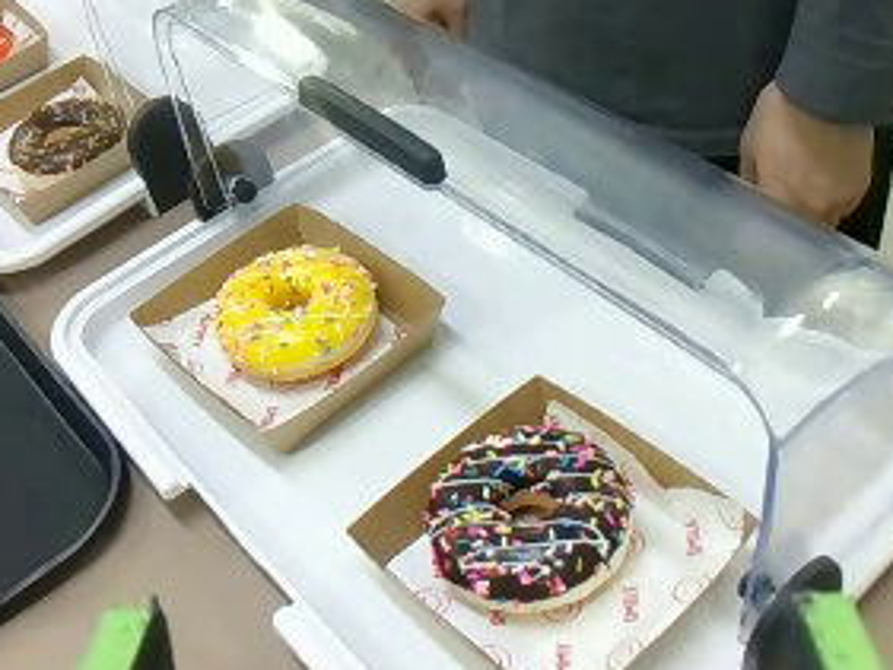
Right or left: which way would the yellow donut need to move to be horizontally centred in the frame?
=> Right.
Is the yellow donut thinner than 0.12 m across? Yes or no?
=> Yes.
